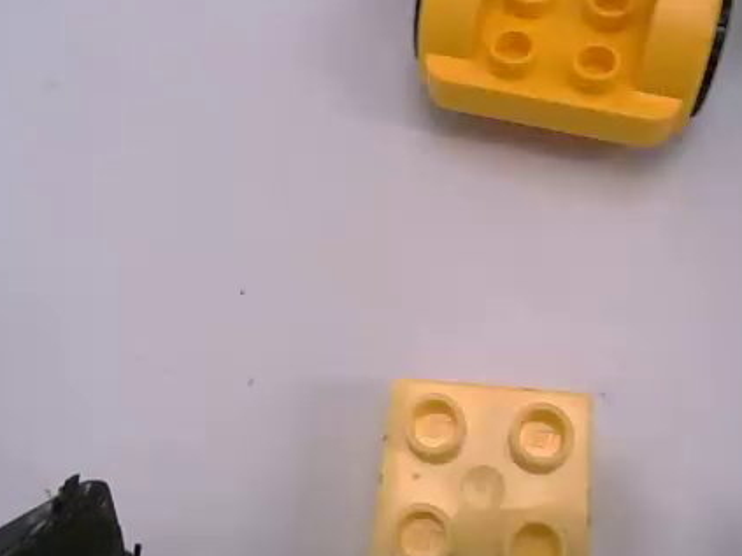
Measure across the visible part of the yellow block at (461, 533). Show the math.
Real size ≈ 3.1 cm
Edge pixels: (375, 533), (589, 535)
Apparent size = sqrt((589 - 375)^2 + (535 - 533)^2) = 214 px
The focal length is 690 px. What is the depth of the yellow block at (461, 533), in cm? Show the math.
Depth = focal length * real size / apparent size = 690 * 3.1 / 214 = 10.0 cm
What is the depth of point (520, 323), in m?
0.139
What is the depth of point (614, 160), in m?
0.156
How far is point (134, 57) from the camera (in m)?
0.173
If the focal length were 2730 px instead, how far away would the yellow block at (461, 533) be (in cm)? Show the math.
Depth = focal length * real size / apparent size = 2730 * 3.1 / 214 = 39.5 cm
